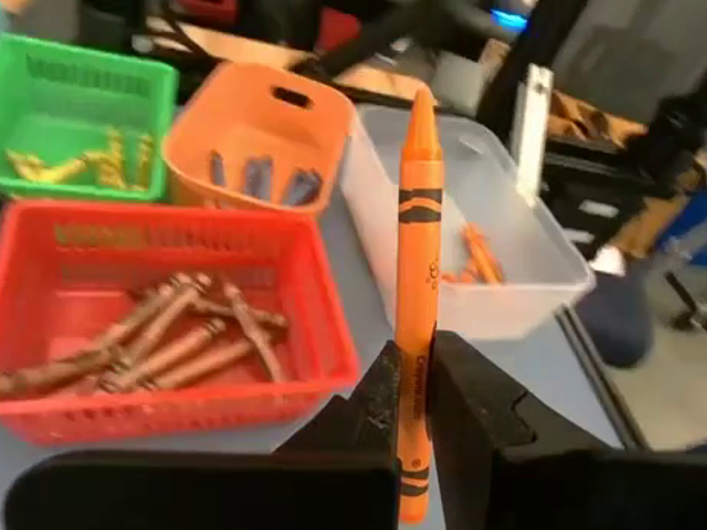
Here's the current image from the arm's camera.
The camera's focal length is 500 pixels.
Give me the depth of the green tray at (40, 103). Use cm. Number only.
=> 34.7
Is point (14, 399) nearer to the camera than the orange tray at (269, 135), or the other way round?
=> point (14, 399)
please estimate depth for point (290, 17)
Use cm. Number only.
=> 71.3
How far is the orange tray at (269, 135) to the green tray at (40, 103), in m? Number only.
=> 0.166
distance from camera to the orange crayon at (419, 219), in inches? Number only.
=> 3.5
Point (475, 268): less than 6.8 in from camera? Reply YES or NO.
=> NO.
